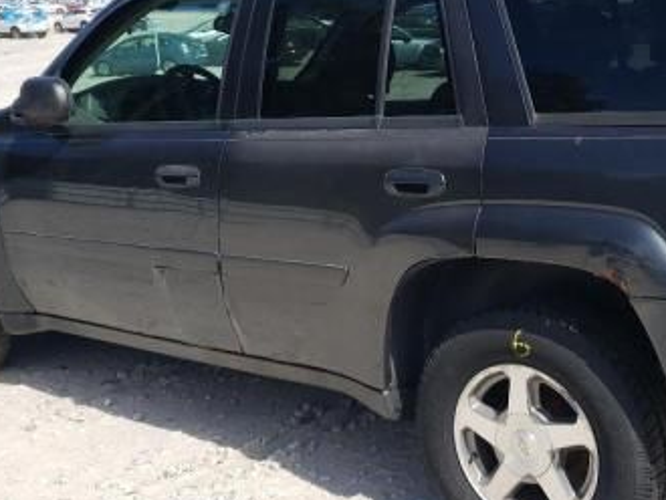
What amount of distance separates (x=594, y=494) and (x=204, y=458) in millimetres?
1733

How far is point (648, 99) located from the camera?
2705 millimetres

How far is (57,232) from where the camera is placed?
14.3 ft

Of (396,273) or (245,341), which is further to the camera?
(245,341)

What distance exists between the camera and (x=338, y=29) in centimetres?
348

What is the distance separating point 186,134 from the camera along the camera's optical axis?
3.85 metres

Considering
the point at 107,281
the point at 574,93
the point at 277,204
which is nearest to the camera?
the point at 574,93

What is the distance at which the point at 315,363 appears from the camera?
3.59 m

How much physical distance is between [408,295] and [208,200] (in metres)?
0.87

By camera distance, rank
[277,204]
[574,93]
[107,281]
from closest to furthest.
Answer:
[574,93] → [277,204] → [107,281]

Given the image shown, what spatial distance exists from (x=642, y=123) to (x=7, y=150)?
2.88 meters

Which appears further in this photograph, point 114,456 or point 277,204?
point 114,456

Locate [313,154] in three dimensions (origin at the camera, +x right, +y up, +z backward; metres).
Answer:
(-0.06, 0.32, -3.40)

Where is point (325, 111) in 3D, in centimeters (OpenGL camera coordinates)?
(-2, 46, -345)

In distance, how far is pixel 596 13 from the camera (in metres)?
2.85

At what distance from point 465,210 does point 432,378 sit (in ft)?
1.86

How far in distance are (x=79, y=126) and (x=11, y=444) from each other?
1.33m

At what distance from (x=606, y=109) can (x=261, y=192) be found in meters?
1.27

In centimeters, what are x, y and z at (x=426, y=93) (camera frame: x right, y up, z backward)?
(29, 49, -318)

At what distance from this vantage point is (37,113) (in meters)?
4.16

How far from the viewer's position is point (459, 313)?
3.28 meters

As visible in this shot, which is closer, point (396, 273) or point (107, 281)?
point (396, 273)

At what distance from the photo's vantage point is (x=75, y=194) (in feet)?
13.9
